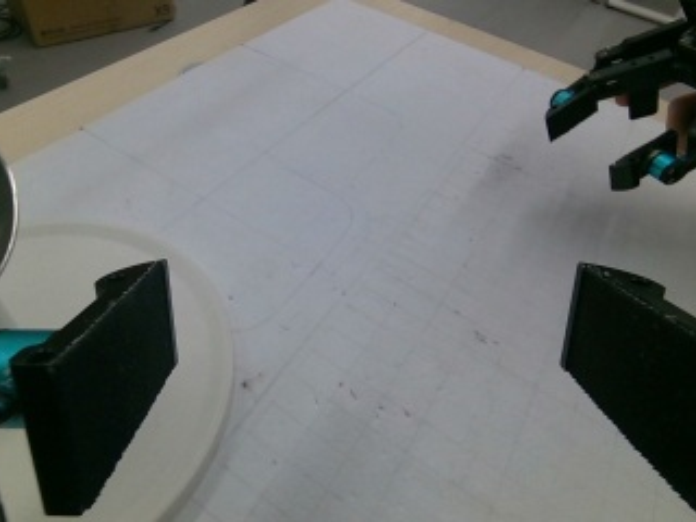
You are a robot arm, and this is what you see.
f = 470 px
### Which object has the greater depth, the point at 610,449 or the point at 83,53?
the point at 83,53

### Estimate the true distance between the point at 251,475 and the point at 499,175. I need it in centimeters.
31.7 centimetres

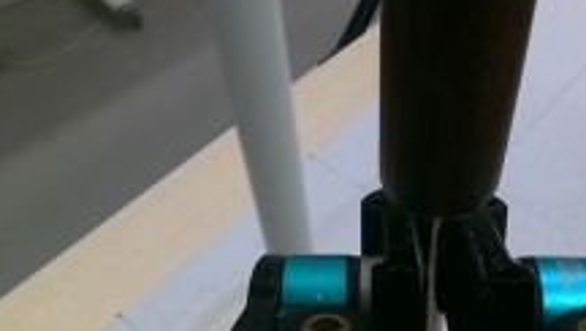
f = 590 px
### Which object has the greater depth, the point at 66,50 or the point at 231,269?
the point at 66,50

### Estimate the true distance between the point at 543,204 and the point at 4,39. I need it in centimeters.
176.3 centimetres

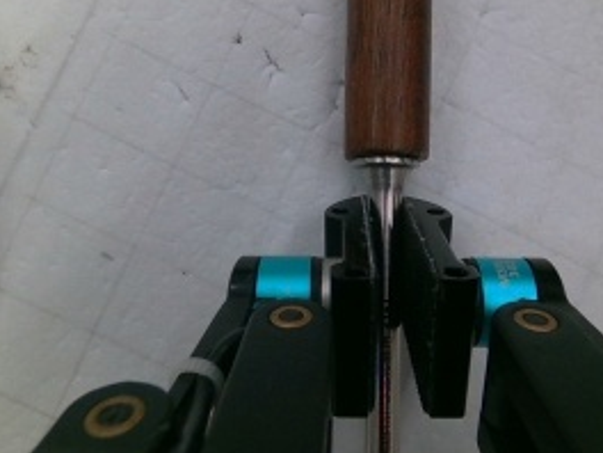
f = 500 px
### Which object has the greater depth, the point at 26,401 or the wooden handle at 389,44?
the point at 26,401

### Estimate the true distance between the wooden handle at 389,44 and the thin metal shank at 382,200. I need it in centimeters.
2.7 centimetres

